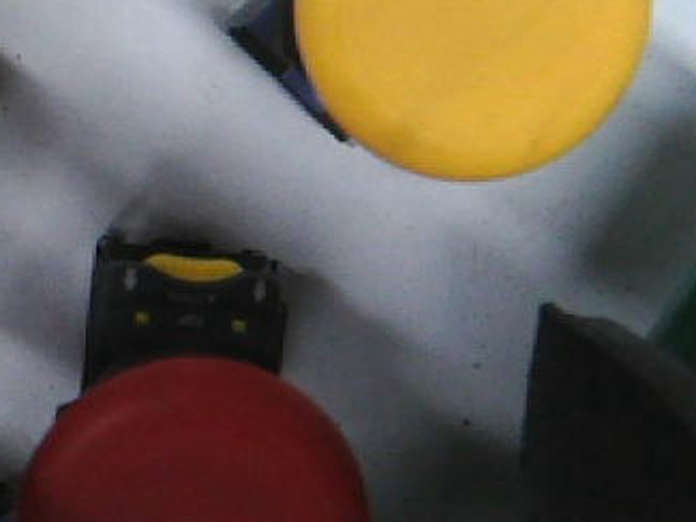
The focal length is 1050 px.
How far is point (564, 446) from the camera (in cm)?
10.7
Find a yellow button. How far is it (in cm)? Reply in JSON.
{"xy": [472, 9], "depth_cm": 11.2}
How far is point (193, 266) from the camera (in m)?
0.152
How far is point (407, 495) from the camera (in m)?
0.194
